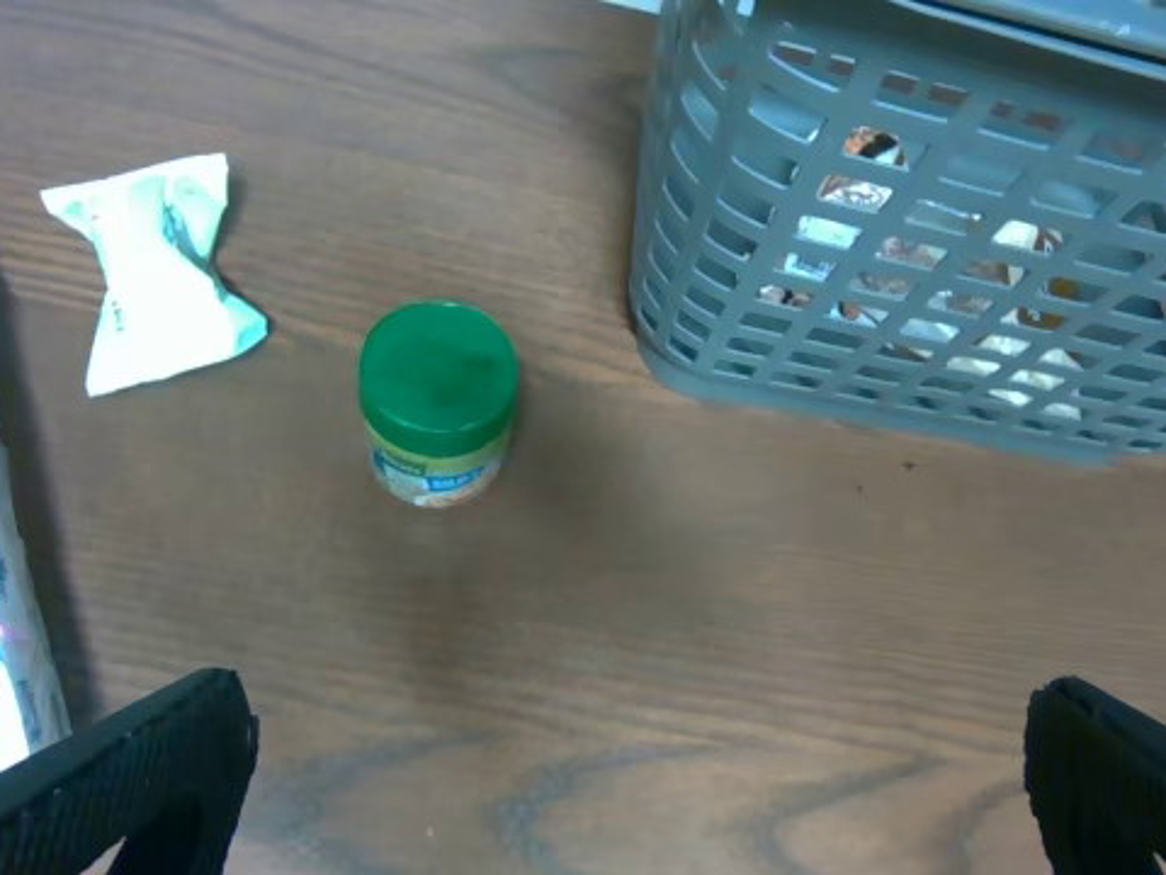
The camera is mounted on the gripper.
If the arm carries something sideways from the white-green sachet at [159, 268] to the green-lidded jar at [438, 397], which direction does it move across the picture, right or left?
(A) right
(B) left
A

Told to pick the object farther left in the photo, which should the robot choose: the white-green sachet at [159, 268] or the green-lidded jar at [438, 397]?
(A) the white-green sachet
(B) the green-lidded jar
A

